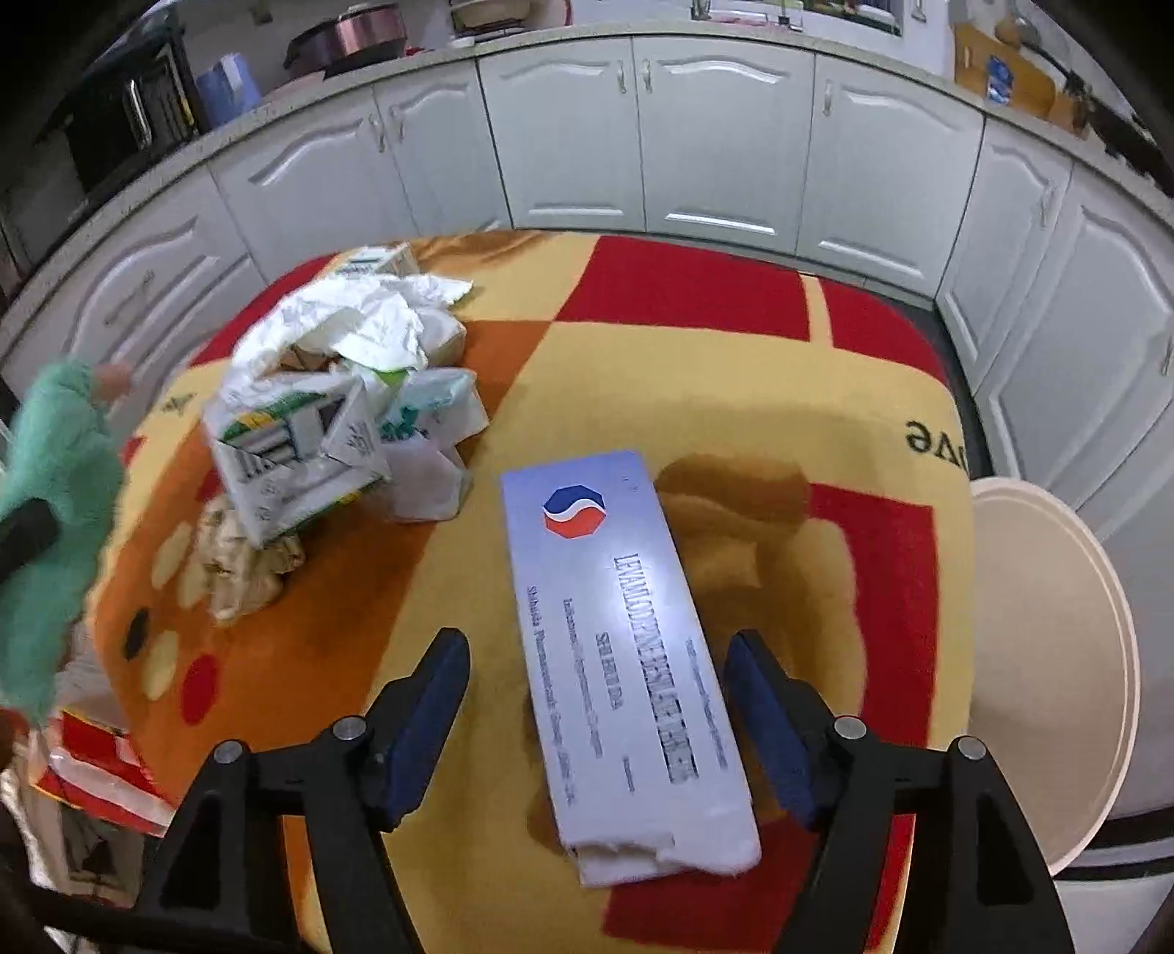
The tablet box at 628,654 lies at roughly 10.4 cm from the camera.
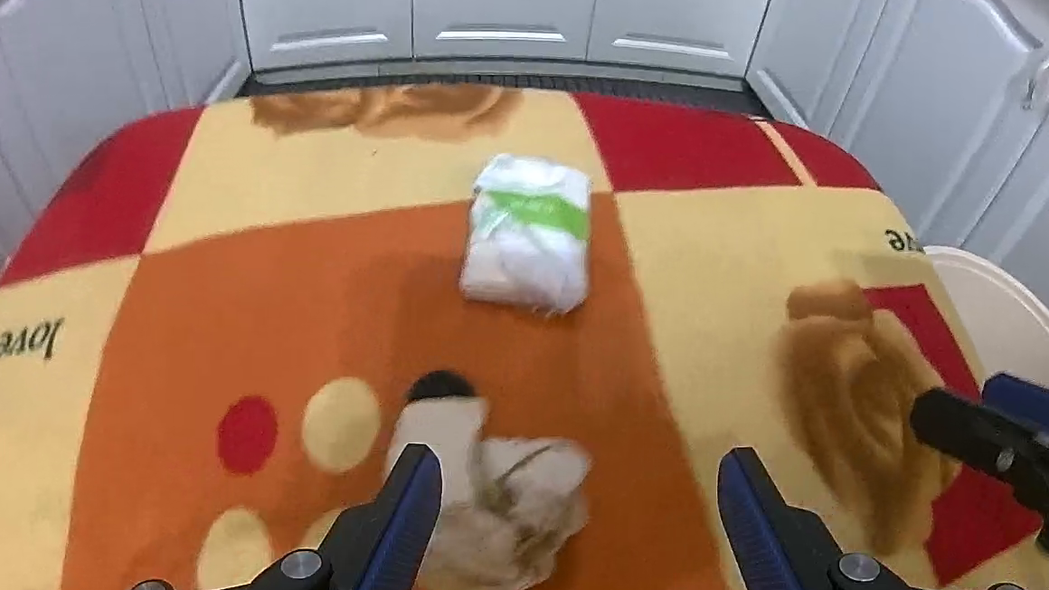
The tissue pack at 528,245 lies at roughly 22.4 cm from the camera.
